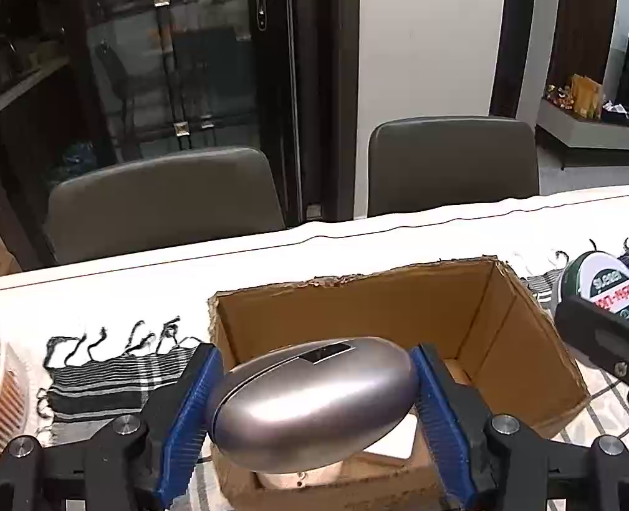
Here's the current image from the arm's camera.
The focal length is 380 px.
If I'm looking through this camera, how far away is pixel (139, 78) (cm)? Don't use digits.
One hundred seventeen centimetres

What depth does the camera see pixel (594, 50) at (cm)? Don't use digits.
Two hundred centimetres

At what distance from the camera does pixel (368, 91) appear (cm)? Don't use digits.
One hundred twenty-nine centimetres

